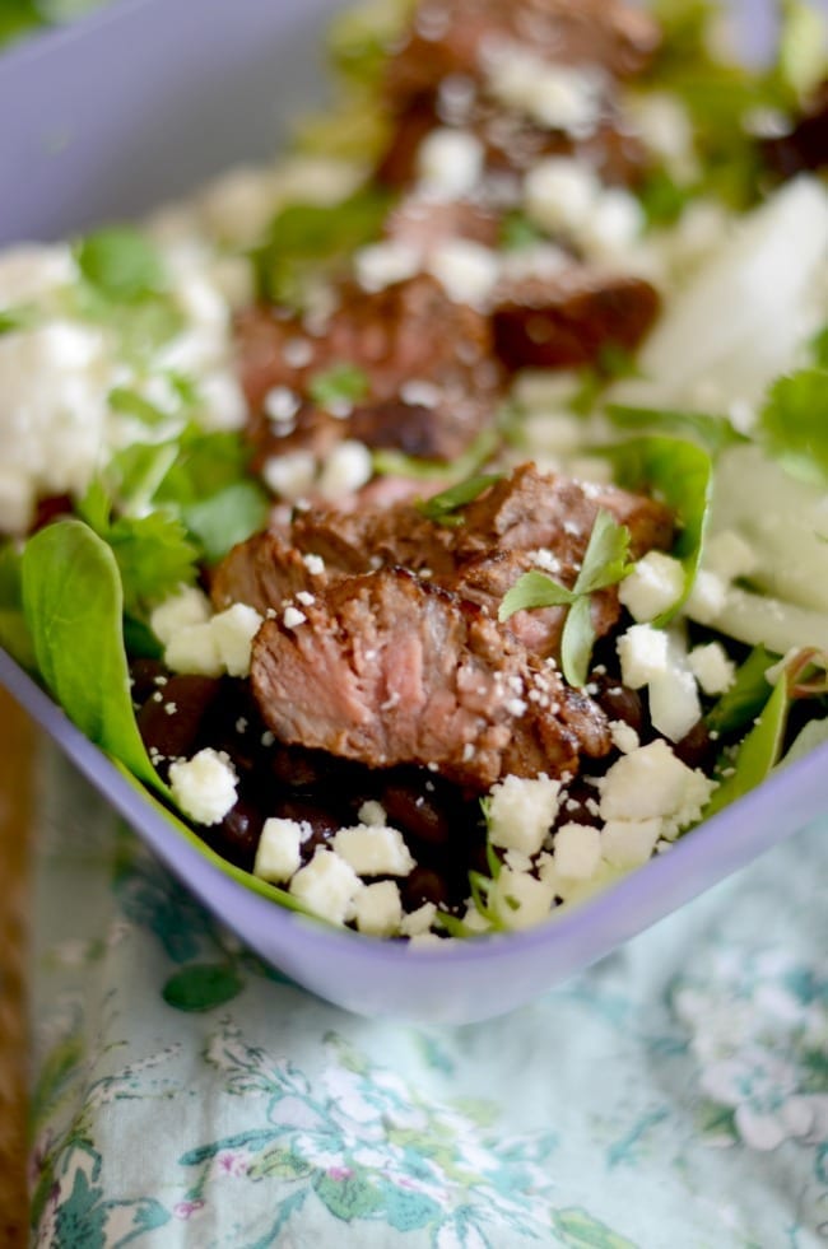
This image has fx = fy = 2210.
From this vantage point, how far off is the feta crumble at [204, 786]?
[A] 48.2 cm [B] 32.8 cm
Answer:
B
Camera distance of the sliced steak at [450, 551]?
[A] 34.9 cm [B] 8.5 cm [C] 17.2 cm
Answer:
A
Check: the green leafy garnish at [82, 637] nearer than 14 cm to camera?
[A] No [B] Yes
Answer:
A
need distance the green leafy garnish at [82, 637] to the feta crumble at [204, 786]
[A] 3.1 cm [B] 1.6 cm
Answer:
A
